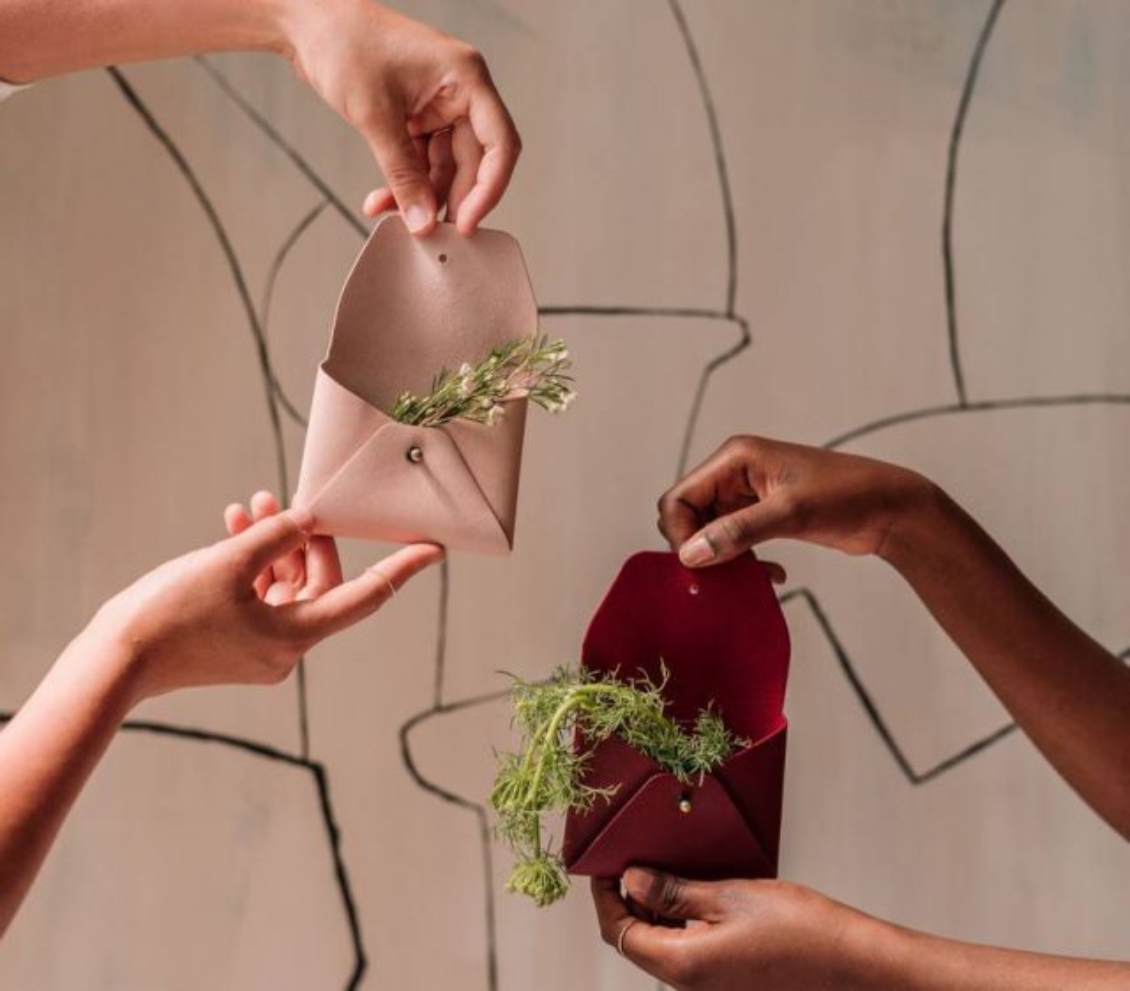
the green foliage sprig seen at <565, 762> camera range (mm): 857
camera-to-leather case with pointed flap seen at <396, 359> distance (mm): 877
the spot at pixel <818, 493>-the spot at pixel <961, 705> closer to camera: spot at pixel <818, 493>
